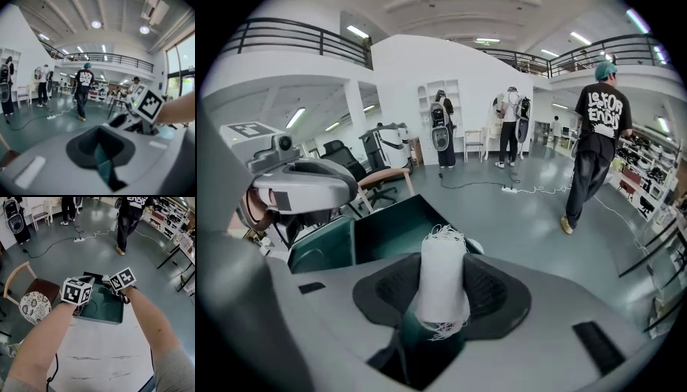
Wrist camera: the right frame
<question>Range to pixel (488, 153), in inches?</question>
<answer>Approx. 112.6 in</answer>
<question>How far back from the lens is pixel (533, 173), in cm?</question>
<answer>Approx. 181.0 cm</answer>
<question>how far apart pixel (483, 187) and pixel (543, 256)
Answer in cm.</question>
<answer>Approx. 114.9 cm</answer>
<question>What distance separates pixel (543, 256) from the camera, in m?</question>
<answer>Approx. 0.722 m</answer>
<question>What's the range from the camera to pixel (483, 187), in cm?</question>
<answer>Approx. 164.4 cm</answer>
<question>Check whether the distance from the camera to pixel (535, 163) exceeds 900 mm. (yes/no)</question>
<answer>Yes</answer>
